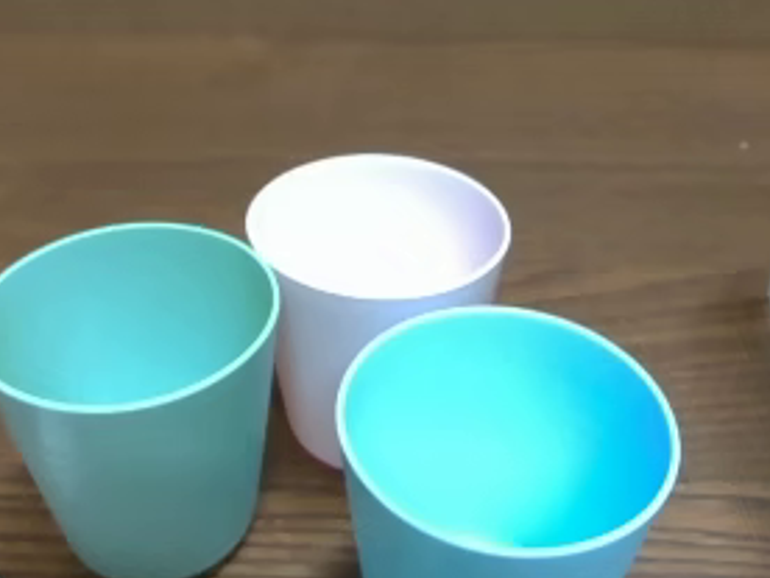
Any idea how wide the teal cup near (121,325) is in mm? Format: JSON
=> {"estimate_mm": 68}
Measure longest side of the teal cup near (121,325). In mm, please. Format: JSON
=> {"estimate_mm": 99}
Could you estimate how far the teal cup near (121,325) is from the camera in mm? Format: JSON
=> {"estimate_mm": 275}
